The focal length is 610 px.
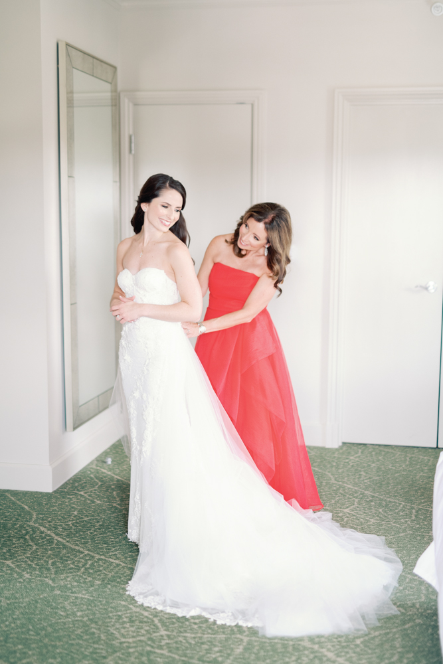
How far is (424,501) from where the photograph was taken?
134 inches

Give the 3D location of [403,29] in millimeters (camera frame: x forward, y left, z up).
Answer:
(3996, -1196, 1989)

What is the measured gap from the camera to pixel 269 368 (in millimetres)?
3146

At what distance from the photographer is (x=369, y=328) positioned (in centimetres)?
431

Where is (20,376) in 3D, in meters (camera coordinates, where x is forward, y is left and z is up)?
(3.48, 1.15, -0.25)

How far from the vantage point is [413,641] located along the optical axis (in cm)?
215

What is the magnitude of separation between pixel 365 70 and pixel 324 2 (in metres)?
0.52

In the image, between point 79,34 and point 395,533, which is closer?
point 395,533

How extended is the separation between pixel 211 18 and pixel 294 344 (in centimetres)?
232

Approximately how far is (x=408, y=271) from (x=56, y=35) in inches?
105

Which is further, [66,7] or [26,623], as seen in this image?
[66,7]

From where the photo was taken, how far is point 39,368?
345cm

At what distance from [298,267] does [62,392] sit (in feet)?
6.00

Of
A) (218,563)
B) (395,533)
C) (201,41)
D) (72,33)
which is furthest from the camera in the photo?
(201,41)

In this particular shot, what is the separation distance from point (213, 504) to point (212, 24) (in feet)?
10.7

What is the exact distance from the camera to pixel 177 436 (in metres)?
2.57

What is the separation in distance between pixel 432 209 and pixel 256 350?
190 centimetres

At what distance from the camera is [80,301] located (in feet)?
12.4

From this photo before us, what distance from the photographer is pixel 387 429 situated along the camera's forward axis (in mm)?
4391

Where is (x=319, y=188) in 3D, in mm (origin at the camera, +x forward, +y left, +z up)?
(4203, -680, 994)

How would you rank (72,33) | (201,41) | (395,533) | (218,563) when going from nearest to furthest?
(218,563) < (395,533) < (72,33) < (201,41)

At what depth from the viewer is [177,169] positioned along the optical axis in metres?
4.33

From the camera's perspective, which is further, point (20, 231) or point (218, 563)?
point (20, 231)
